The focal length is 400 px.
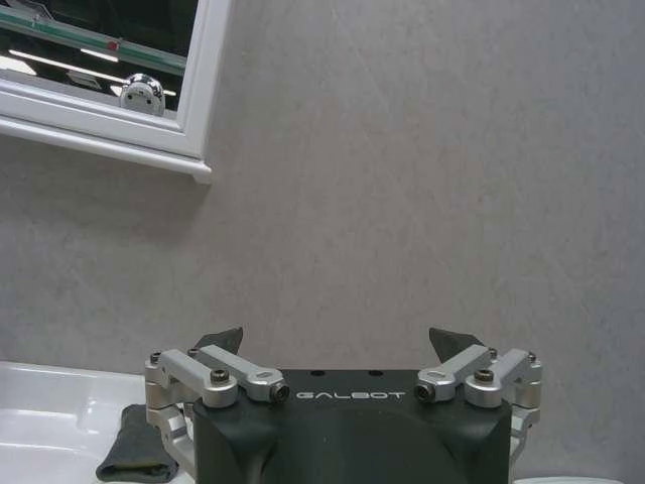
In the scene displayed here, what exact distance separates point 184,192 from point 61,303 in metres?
0.28

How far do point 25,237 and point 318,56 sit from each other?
57.5 cm

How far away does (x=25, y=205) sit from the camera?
0.64 metres

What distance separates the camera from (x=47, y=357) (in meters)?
0.66

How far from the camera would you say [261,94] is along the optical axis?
2.226ft

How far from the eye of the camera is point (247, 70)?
0.67 m

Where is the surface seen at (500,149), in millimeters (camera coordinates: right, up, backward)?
(353, 179, -752)

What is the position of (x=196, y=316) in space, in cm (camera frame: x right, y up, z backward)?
(-21.1, -12.8, -69.4)

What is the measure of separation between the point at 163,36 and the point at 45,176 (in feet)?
0.97

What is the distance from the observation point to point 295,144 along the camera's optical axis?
694 mm

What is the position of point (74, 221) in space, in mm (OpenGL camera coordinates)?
(-400, 36, -650)

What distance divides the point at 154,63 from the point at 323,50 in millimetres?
280

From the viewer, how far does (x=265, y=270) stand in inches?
27.69

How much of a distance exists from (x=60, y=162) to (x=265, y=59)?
14.93 inches

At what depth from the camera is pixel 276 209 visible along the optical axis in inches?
27.41

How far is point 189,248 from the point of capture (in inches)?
26.86

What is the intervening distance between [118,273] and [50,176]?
18.9 centimetres

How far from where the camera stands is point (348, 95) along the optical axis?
0.70 metres
